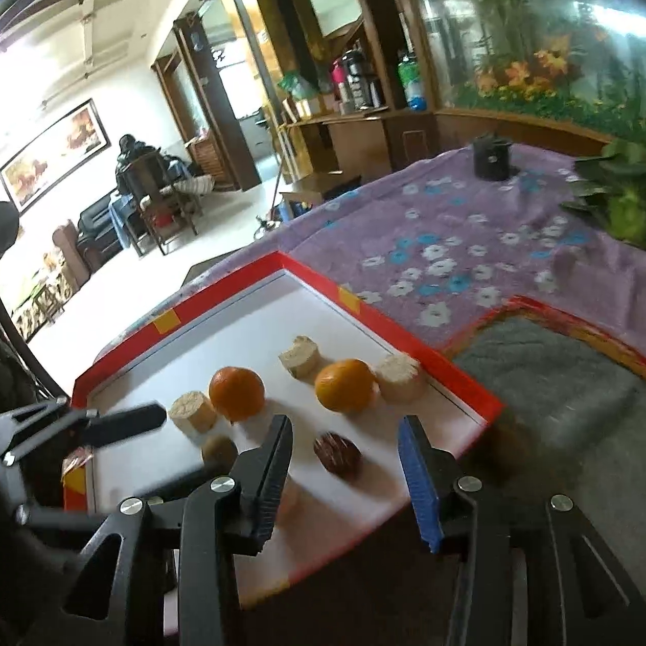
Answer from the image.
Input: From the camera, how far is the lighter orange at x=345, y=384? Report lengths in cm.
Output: 16.7cm
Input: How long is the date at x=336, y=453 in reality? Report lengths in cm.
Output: 2.9cm
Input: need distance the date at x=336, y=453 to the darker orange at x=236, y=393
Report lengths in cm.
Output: 6.7cm
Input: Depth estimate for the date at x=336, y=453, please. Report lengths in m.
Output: 0.152m
